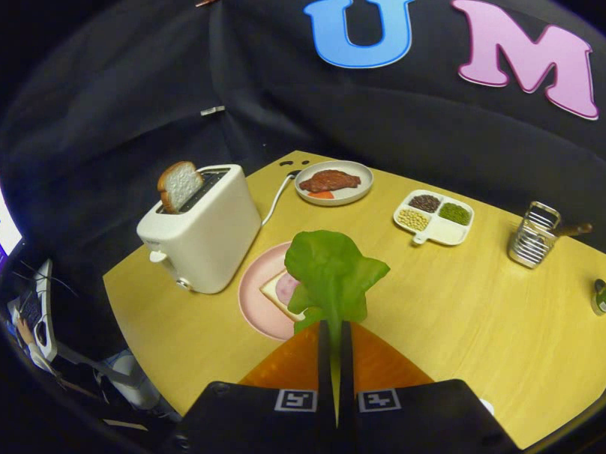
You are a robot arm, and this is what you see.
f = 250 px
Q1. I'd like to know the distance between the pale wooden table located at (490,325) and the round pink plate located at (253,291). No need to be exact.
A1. 38 cm

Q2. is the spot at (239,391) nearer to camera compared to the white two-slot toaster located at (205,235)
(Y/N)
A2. Y

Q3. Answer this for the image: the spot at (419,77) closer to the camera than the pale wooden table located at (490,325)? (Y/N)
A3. N

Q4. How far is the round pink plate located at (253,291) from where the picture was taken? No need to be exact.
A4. 38 cm

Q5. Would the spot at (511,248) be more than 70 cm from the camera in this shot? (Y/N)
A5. N

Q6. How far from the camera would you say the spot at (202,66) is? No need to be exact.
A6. 75 cm

